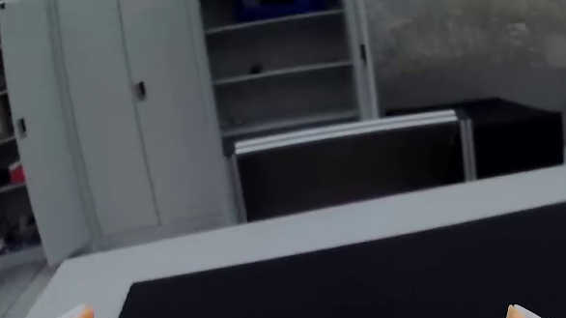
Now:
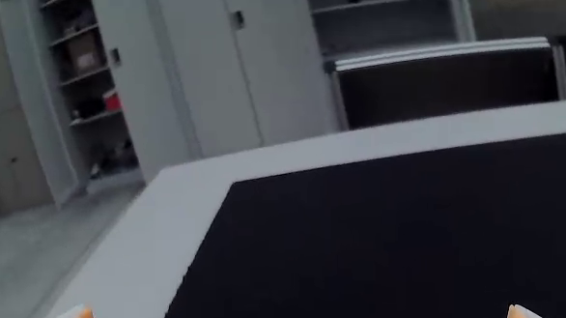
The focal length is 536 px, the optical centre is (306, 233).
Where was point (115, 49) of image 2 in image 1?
[21, 119]
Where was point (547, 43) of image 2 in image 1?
[454, 117]
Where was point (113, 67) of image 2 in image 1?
[19, 137]
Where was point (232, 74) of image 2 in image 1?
[132, 150]
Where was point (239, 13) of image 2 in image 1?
[141, 84]
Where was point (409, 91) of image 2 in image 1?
[308, 173]
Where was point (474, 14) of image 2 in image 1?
[377, 83]
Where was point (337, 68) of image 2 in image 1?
[236, 151]
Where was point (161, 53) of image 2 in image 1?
[65, 126]
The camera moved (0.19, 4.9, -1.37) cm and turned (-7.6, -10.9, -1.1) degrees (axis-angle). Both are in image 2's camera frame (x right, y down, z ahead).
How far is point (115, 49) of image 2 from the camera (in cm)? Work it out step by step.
Match in image 1: (21, 119)
Lens distortion: too large to triangulate
Depth ≈ 318.0 cm
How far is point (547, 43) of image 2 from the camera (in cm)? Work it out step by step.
Match in image 1: (454, 117)
Lens distortion: too large to triangulate
Depth ≈ 149.0 cm
